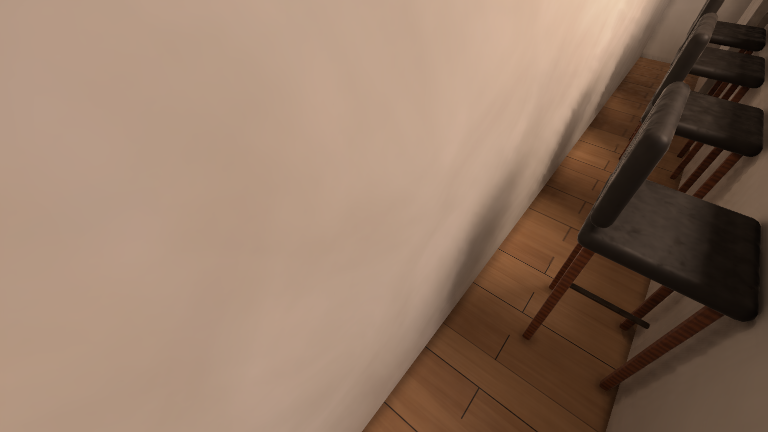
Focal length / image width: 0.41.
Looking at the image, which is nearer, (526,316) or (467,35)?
(467,35)

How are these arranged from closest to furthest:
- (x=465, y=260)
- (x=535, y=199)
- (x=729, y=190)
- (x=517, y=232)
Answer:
(x=465, y=260)
(x=729, y=190)
(x=517, y=232)
(x=535, y=199)

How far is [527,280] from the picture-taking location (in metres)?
1.66

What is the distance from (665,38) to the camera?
11.687ft

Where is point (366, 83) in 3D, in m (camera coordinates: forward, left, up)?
(0.348, 0.018, 0.140)

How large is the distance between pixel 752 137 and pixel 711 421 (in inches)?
47.46

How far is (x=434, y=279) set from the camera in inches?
39.02

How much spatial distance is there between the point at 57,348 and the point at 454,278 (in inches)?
44.29

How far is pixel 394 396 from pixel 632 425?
30.94 inches

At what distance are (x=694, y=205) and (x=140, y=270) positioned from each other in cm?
139.9

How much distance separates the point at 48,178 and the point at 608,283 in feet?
6.56

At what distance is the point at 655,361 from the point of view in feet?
3.74

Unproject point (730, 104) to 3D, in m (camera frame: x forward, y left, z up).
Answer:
(1.504, -1.579, 0.508)

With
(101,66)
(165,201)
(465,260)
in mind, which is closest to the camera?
(101,66)

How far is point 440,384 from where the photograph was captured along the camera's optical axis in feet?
4.32

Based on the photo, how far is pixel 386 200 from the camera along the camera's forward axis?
50.8 cm

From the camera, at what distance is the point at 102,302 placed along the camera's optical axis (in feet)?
0.78

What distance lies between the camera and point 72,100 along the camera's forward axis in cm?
17.4

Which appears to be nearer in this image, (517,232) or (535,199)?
(517,232)

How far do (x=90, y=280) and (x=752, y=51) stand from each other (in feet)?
11.24

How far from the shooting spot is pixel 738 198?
1240 mm

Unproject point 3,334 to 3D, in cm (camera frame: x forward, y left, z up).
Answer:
(19.8, 22.9, -7.1)

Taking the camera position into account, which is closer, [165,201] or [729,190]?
[165,201]
